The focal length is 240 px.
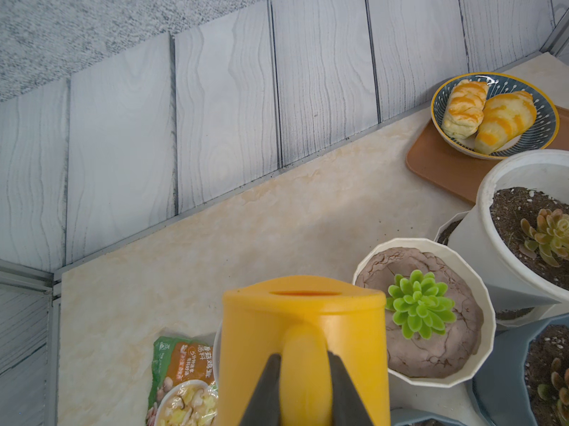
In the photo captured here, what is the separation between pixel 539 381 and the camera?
21.0 cm

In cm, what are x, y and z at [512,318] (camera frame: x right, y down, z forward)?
(31.1, 13.5, 30.2)

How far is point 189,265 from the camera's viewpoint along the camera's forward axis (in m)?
0.43

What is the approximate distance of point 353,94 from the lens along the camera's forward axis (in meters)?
0.43

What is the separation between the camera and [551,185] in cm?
27.1

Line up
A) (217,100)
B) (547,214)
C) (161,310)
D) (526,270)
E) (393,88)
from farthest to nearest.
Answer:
(393,88) → (161,310) → (217,100) → (547,214) → (526,270)

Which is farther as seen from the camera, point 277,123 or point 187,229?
point 187,229

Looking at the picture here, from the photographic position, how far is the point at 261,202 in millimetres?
465

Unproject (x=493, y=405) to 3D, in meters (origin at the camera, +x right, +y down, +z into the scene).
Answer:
(0.219, 0.189, 0.228)

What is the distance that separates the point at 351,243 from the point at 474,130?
293mm

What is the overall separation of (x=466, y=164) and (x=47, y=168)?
0.66m

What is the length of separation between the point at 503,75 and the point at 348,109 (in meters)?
0.31

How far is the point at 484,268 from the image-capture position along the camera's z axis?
0.851 feet

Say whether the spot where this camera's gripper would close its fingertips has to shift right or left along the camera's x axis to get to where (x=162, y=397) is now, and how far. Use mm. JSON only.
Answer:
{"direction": "left", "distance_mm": 175}

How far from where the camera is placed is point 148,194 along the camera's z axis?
433 millimetres

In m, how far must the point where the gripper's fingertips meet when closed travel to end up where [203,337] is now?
0.33

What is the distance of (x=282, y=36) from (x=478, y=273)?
382 mm

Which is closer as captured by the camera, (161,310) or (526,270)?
(526,270)

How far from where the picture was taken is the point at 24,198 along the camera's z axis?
36.5 centimetres

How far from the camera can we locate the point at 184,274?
42.6 centimetres

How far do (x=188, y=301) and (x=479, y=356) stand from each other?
1.293 feet

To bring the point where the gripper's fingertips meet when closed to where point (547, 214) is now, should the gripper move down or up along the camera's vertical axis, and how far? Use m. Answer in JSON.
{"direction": "up", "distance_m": 0.054}

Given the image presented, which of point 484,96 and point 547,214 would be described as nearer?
point 547,214

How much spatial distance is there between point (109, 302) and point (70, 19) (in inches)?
14.93

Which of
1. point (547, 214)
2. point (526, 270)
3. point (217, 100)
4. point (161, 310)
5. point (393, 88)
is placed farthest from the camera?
point (393, 88)

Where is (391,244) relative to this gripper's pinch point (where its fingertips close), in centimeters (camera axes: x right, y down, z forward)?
(11.7, -2.1, 17.2)

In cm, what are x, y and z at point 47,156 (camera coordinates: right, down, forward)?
(-31.4, -6.9, 34.0)
